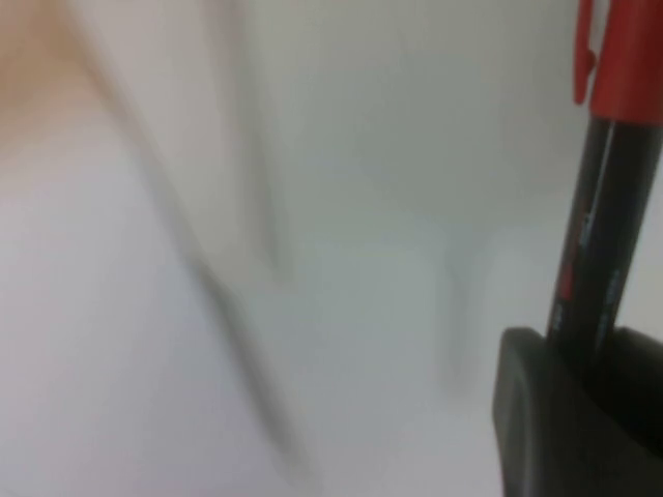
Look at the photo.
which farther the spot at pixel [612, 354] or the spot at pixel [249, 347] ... The spot at pixel [249, 347]
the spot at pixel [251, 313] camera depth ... 0.205 metres
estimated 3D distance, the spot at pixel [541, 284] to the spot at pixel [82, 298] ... 0.147 metres
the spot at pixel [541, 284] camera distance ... 0.191 metres
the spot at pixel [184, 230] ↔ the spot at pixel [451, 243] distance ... 0.087 metres
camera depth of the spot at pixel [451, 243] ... 0.194 metres
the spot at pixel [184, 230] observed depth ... 0.207 metres
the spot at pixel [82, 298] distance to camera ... 0.209 metres
